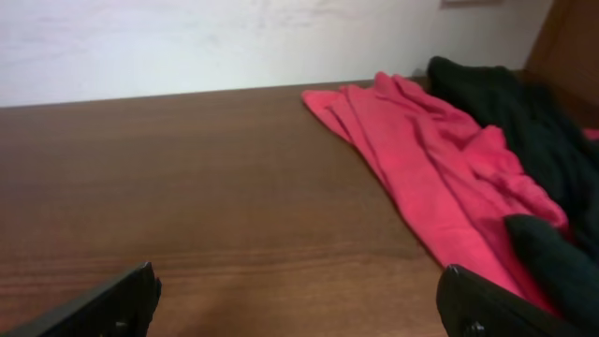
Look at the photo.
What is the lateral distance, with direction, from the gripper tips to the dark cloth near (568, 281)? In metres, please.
Around 0.200 meters right.
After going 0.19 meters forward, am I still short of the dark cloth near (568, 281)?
No
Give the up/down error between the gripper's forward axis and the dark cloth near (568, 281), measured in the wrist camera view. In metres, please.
About 0.097 meters down.
